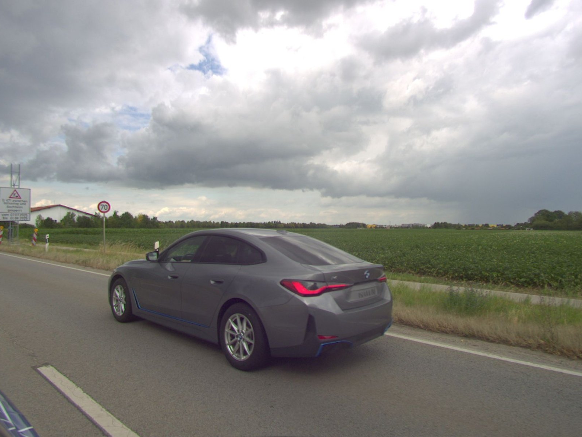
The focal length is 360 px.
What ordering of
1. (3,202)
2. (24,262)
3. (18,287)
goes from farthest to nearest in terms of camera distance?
(3,202)
(24,262)
(18,287)

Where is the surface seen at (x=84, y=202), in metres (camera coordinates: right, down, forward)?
(-9.94, -0.77, 17.27)

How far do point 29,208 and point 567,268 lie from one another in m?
33.8

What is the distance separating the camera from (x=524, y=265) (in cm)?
1249

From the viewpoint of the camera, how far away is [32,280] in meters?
10.4

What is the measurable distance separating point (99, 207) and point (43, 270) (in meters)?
4.74

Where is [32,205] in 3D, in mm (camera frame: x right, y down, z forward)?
(-20416, -1003, 28256)

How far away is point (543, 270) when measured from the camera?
11373mm

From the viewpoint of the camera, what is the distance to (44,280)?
1032 cm

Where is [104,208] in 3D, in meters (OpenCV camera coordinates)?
(-9.21, -0.46, 17.75)

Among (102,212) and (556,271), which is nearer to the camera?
(556,271)

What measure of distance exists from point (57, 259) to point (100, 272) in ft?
18.9

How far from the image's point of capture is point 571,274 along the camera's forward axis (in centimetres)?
1049

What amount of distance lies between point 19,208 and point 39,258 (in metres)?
13.3

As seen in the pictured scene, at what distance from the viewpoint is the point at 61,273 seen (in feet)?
40.1

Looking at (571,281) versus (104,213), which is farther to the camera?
(104,213)

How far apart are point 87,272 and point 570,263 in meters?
16.6

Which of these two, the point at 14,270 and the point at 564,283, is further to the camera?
the point at 14,270

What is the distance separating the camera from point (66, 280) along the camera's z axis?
34.8 feet

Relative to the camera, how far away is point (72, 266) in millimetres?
14694

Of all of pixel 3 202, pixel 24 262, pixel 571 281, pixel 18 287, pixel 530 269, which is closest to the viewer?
pixel 18 287

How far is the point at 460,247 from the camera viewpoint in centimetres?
2320

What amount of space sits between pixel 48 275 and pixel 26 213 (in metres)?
21.1
